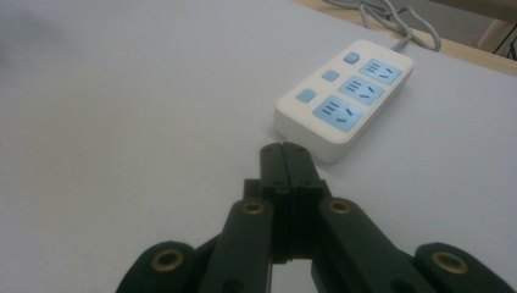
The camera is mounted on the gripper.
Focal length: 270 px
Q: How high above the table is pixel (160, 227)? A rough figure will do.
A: 0 cm
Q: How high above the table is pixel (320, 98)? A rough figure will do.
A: 3 cm
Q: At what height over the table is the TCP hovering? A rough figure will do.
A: 9 cm
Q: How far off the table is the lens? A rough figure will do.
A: 18 cm
